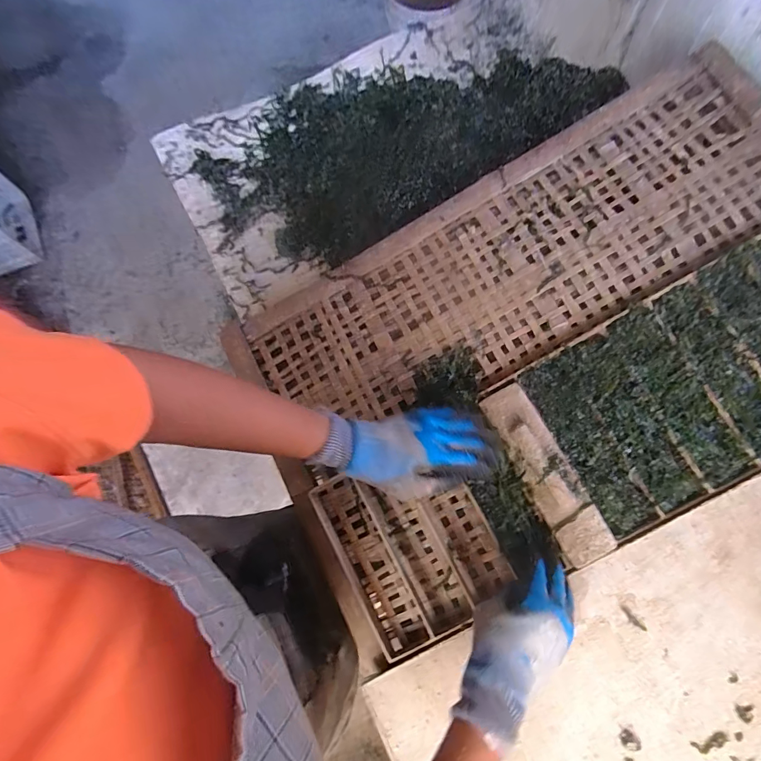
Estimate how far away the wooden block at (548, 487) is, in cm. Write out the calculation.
Edge pixels: (501, 388), (596, 560)
Actual span ≈ 22.4 cm
Span in the image = √((596 − 501)² + (560 − 388)²) = 196 px
Focal length ≈ 420 px
Distance from the camera = focal length × actual span ÷ span in the image = 420 × 22.4 ÷ 196 = 48.0 cm
